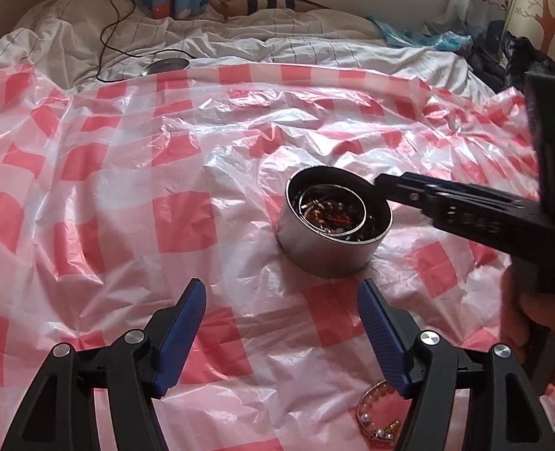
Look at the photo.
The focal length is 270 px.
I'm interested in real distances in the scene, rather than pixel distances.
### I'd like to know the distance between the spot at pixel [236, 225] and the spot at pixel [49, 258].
18.0 centimetres

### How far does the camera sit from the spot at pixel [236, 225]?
23.9 centimetres

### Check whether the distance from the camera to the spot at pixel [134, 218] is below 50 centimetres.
Yes

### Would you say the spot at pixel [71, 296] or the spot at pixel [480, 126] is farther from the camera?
The spot at pixel [480, 126]

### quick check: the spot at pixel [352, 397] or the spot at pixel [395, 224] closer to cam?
The spot at pixel [352, 397]

